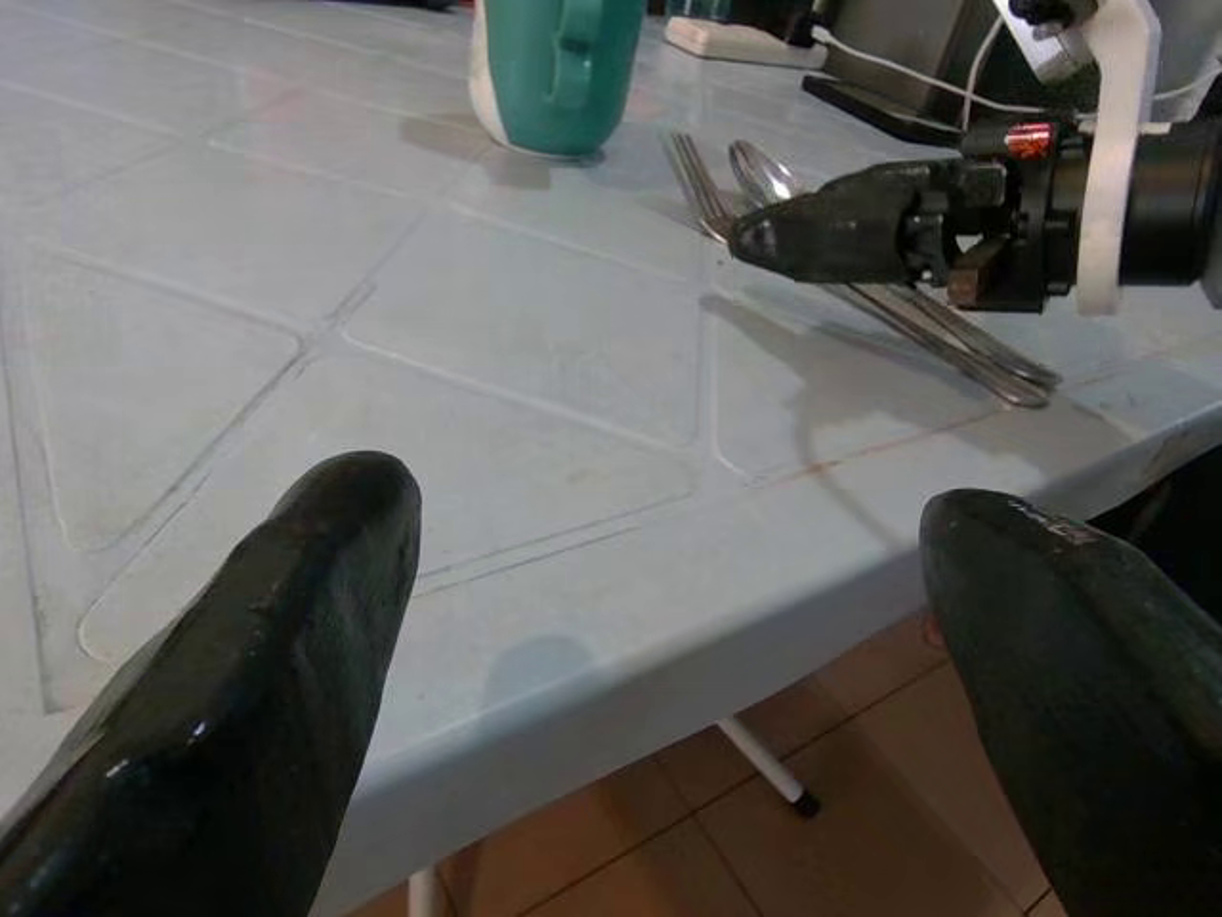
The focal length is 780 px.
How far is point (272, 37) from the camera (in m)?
0.47
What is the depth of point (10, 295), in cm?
20.9
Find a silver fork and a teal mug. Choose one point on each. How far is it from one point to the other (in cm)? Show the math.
Silver fork: pixel (898, 314), depth: about 30.1 cm
Teal mug: pixel (548, 58), depth: about 33.3 cm
Offset across the image: about 18.2 cm
Depth offset = 33.3 - 30.1 = 3.2 cm
Distance = sqrt(offset across the image^2 + depth offset^2) = sqrt(18.2^2 + 3.2^2) = 18.5 cm
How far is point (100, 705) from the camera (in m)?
0.06
